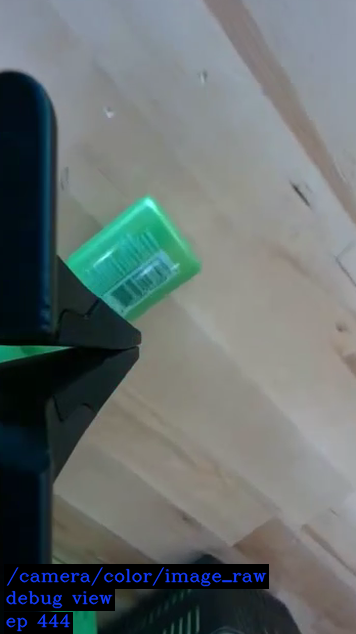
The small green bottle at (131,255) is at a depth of 12.8 centimeters.
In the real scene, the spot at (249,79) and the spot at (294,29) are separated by 2.3 centimeters, point to point.
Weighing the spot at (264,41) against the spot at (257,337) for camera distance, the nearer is the spot at (264,41).
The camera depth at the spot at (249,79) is 13.1 centimeters.
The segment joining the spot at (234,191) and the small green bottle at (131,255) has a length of 5.6 centimeters.
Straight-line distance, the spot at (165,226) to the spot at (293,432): 14.4 centimeters.
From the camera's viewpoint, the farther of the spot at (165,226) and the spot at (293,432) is the spot at (293,432).
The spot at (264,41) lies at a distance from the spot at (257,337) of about 12.7 centimeters.
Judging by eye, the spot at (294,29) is 12.6 centimeters from the camera.
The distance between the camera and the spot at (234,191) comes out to 14.6 centimeters.
